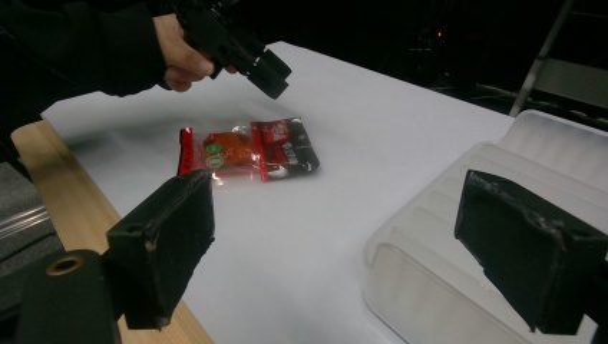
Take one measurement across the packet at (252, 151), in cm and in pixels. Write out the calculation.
Actual size: about 15.1 cm
Edge pixels: (179, 159), (311, 146)
Apparent size = sqrt((311 - 179)^2 + (159 - 146)^2) = 133 px
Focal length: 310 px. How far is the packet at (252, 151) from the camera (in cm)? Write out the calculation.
Distance = focal length * actual size / apparent size = 310 * 15.1 / 133 = 35.2 cm
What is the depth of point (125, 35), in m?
0.314
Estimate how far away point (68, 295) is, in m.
0.051
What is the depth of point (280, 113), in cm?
47.0
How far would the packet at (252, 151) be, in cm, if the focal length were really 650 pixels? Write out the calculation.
Distance = focal length * actual size / apparent size = 650 * 15.1 / 133 = 73.8 cm
